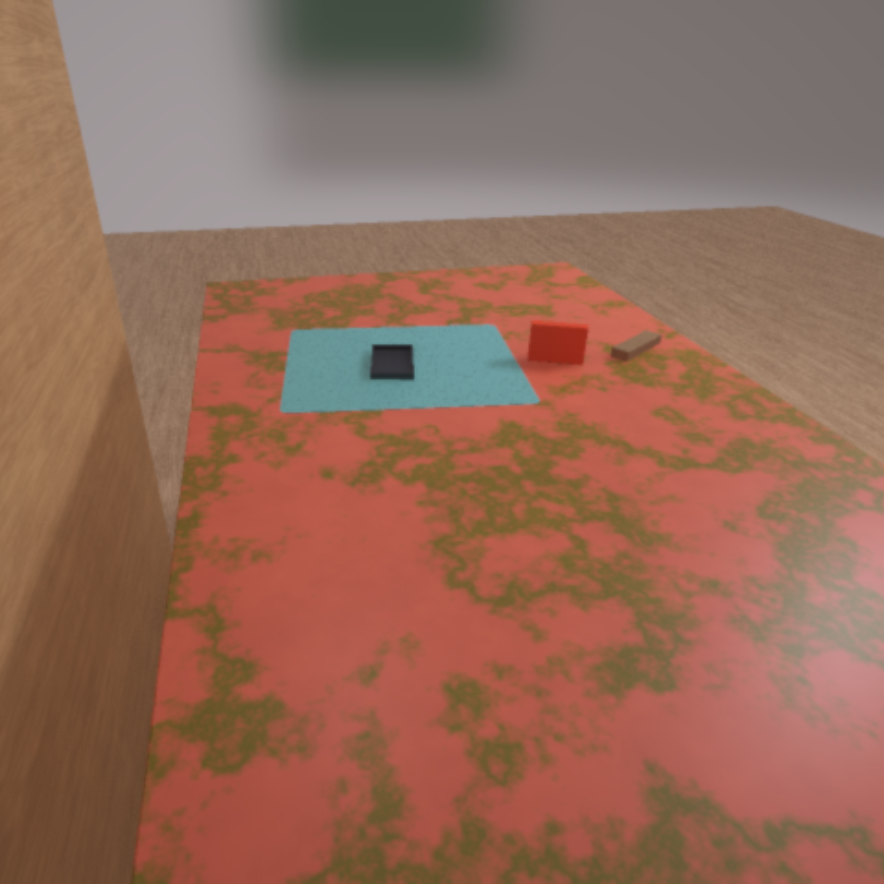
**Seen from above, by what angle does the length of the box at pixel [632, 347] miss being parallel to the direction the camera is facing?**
About 41°

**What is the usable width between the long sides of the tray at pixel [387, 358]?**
About 63 millimeters

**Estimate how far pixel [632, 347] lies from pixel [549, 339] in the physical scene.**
About 151 millimeters

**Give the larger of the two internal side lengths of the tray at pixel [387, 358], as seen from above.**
About 110 millimeters

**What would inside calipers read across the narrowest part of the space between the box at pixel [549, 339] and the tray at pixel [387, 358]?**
About 191 millimeters

